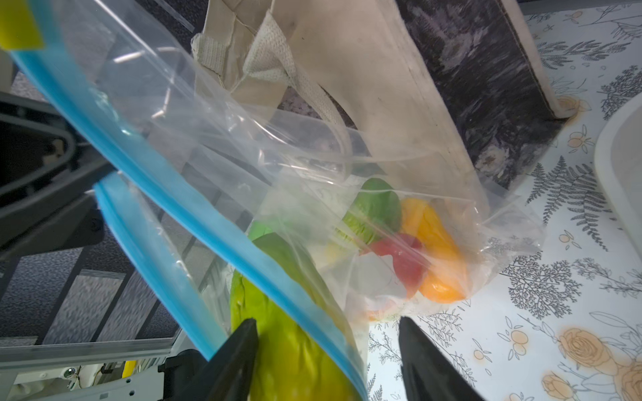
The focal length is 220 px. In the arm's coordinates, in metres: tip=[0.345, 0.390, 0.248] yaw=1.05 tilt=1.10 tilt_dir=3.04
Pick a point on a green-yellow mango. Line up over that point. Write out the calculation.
Green-yellow mango: pixel (288, 347)
Where the gripper would land: (325, 330)
Offset right in the image ≈ -0.002 m
Offset up in the image ≈ -0.006 m
Image right, in the arm's axes = (cos(yaw), sin(yaw)) = (cos(1.05), sin(1.05)) = (0.498, 0.867)
Image up, in the arm's axes = (-sin(yaw), cos(yaw)) = (-0.867, 0.498)
Move = offset right * image right + offset up * image up = -0.002 * (0.498, 0.867) + (-0.006) * (-0.867, 0.498) = (0.004, -0.005) m
New position = tip + move = (0.345, 0.390) + (0.004, -0.005) = (0.349, 0.385) m
Distance to move = sqrt(0.004^2 + (-0.005)^2) = 0.006 m
Already lined up (within 0.02 m)? 0.006 < 0.02, so yes
